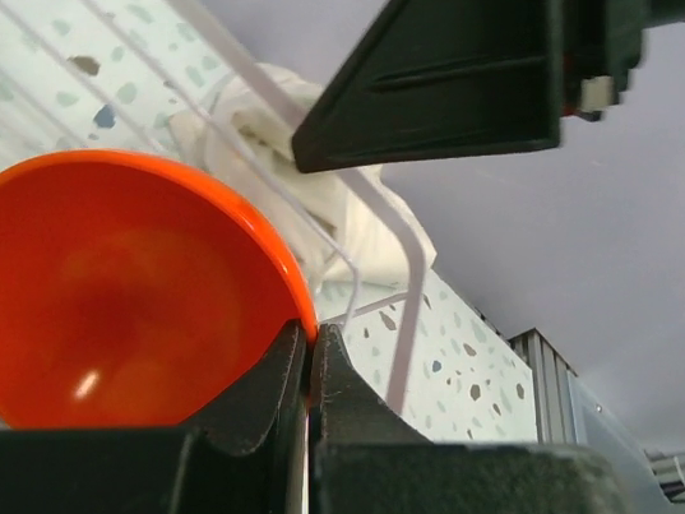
Q1. In this photo, does pixel 213,283 lie less than 80 mm from the point the shot was taken from?
A1. no

Q2. Which sits closer to the camera, pixel 185,407 or pixel 308,200, in this frame?
A2. pixel 185,407

Q3. What's the camera depth reading for pixel 643,236 (mm)? A rough figure will do.
A3. 492 mm

Q4. Estimate the camera's range to pixel 28,143. Use mm. A rough figure will do.
A4. 249 mm

